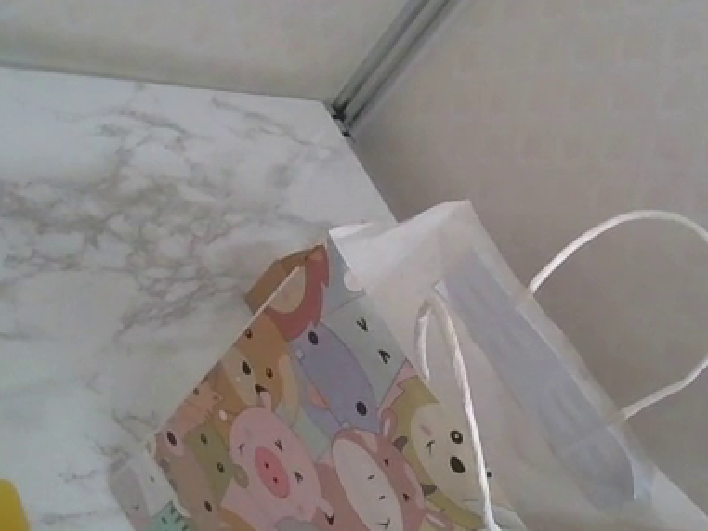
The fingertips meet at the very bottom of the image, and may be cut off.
Along the line the hand is pointing, how far ahead of the fingertips does the bag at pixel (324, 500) lie (m)? No need to be exact. 0.17 metres.
For the next grasp on the bag, shift left or shift right? Left.
